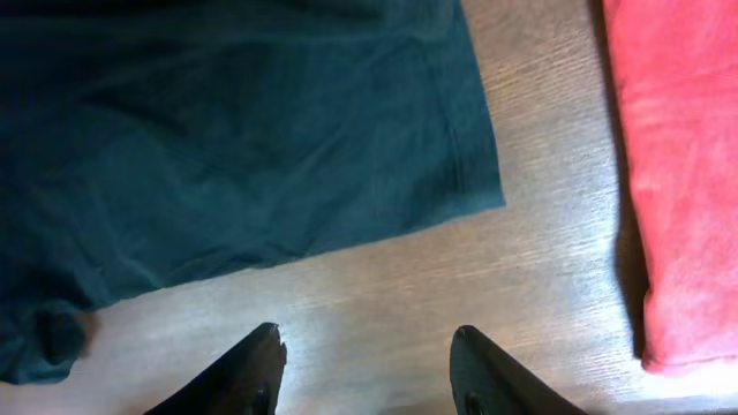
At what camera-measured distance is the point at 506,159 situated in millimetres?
213

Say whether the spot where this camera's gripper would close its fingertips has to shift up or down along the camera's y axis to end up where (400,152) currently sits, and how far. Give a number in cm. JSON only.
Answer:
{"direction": "up", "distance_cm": 6.7}

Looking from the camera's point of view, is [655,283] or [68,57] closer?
[655,283]

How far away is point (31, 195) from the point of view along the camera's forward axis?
0.312m

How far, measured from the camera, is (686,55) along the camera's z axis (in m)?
0.165

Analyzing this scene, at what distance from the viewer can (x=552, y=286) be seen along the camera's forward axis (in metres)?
0.229

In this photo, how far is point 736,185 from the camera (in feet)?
0.570

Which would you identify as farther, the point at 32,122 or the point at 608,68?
the point at 32,122

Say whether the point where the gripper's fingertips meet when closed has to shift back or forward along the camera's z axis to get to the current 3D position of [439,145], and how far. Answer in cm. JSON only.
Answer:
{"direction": "forward", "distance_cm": 12.3}

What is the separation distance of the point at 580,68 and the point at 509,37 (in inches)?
1.55

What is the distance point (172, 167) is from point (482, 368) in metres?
0.260

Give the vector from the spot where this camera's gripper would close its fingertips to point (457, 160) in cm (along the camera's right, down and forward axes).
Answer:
(5.3, -6.1, 12.1)

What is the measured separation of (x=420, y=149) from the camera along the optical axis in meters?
0.221

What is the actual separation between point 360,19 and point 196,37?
108 millimetres

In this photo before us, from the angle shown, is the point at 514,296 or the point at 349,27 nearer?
the point at 349,27

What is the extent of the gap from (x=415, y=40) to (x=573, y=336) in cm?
20.5

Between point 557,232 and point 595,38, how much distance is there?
0.104 meters

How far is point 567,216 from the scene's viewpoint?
21.4 cm

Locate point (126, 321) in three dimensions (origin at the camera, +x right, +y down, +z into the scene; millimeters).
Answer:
(-222, 106, 344)

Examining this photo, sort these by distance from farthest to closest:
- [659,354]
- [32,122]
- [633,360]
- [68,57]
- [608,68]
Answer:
[32,122] > [68,57] > [633,360] > [659,354] > [608,68]

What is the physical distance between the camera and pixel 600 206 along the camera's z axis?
8.18 inches

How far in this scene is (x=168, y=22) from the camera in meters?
0.233

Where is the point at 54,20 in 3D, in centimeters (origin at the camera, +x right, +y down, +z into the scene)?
(-20.3, -12.2, 24.2)

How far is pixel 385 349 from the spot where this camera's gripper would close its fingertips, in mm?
197

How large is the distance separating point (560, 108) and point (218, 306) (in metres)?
0.284

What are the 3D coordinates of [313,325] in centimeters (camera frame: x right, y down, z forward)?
(-4.1, 9.2, 28.8)

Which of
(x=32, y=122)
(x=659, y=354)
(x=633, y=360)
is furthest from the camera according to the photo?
(x=32, y=122)
